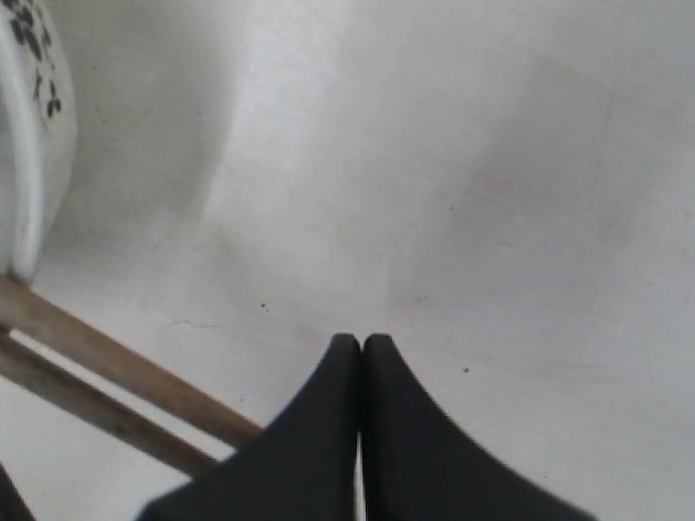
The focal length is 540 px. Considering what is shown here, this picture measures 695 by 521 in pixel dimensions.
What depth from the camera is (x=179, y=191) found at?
14.5 centimetres

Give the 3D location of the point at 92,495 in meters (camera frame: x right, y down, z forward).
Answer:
(-0.088, 0.080, 0.192)

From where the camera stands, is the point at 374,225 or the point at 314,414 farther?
the point at 374,225

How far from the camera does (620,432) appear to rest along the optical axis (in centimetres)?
16.2

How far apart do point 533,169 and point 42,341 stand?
0.111 meters

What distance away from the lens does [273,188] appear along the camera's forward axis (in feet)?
0.466

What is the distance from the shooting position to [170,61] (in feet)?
0.432

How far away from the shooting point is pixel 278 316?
15.7 cm

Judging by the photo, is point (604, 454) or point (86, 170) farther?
point (604, 454)

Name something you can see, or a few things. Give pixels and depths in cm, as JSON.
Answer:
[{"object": "bowl", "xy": [28, 139], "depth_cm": 8.5}]

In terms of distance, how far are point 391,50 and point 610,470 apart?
13.8 cm

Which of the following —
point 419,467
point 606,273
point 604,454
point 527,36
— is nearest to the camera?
point 419,467

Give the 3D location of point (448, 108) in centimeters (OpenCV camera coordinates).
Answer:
(2.4, -3.7, 13.0)

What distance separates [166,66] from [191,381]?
9.2 cm

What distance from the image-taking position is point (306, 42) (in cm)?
12.7

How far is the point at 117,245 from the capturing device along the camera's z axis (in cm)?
15.3

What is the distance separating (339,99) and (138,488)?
0.146 meters

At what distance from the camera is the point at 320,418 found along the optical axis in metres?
0.082
